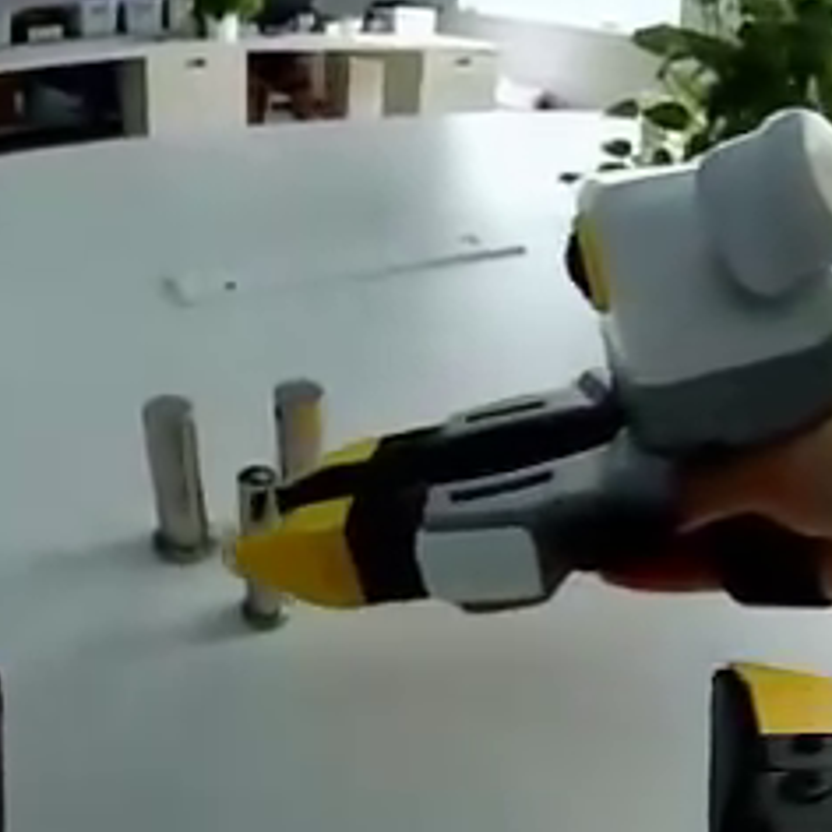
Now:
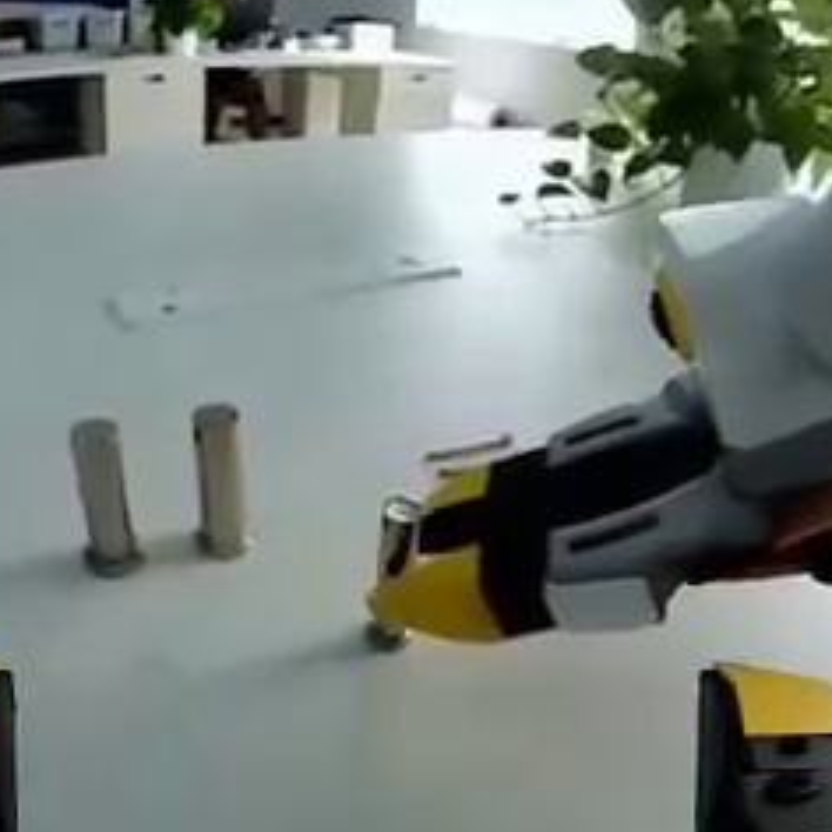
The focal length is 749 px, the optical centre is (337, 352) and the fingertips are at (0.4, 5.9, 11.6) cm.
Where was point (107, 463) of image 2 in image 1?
[180, 443]
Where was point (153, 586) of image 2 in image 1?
[222, 572]
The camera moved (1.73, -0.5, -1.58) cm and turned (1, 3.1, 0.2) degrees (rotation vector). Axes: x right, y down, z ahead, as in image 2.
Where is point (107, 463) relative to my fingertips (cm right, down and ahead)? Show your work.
In image 1: (180, 443)
Lens distortion: too large to triangulate
Depth ≈ 27.2 cm
Right of the camera ≈ -8.7 cm
Down from the camera ≈ 4.2 cm
From the fingertips = (right, down, depth) - fingertips = (-8.7, 4.2, 27.2) - (0.4, 5.9, 11.6) = (-9.1, -1.7, 15.6) cm
Between the fingers? no
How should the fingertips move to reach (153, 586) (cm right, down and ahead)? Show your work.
In image 1: (222, 572)
Lens distortion: too large to triangulate
Depth ≈ 28.6 cm
Right of the camera ≈ -7.5 cm
Down from the camera ≈ 9.5 cm
From the fingertips = (right, down, depth) - fingertips = (-7.5, 9.5, 28.6) - (0.4, 5.9, 11.6) = (-7.9, 3.6, 17.0) cm
Between the fingers? no
